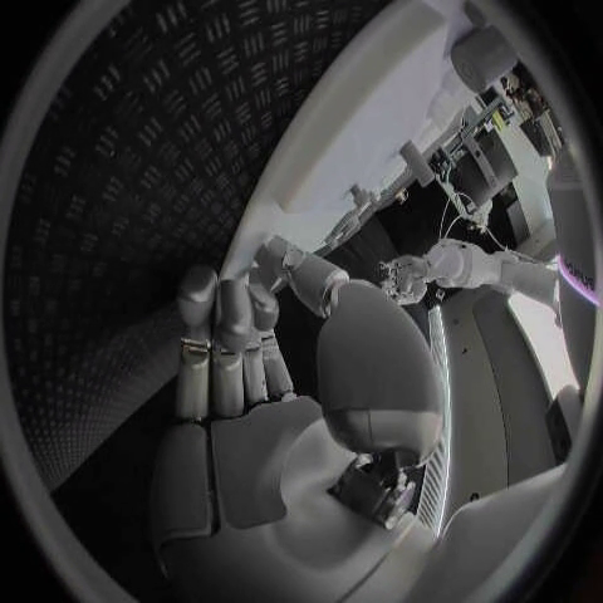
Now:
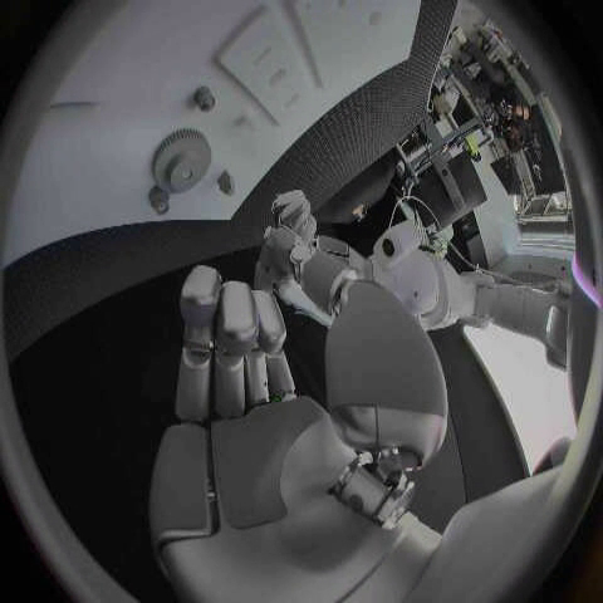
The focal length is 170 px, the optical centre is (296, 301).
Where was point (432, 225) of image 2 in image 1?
[470, 204]
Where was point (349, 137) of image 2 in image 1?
[409, 170]
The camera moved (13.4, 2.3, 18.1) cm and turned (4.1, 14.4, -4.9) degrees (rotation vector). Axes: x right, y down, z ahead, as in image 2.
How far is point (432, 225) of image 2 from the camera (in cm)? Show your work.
Match in image 1: (470, 204)
Lens distortion: too large to triangulate
Depth by eye ~ 87.7 cm
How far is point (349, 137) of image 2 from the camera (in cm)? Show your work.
Match in image 1: (409, 170)
Lens distortion: too large to triangulate
Depth by eye ~ 27.8 cm
